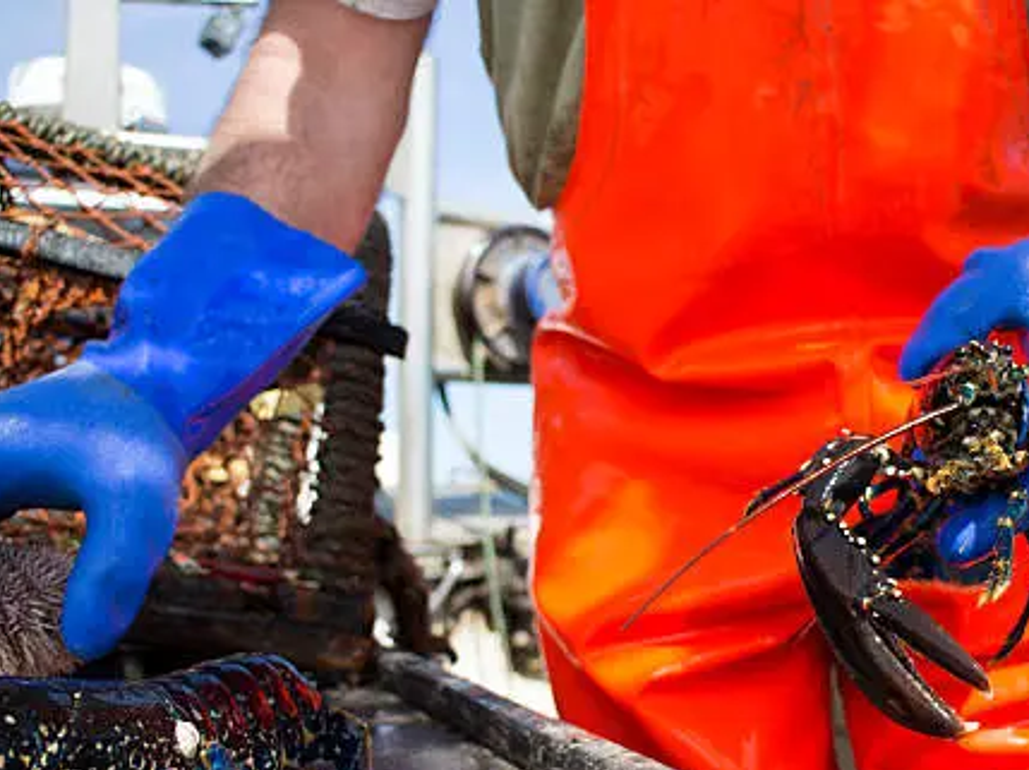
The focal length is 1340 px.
Which of point (963, 543) or point (682, 241) is the shorter distance from the camera? -> point (963, 543)
How far from the camera would you say the lobster antenna at pixel (778, 500) is, in mm? -> 606 millimetres
In this picture, how far from the camera is point (615, 550), in mm? -> 699 millimetres
How far away from the viewer does point (185, 250) sit, in mm? -> 696 millimetres
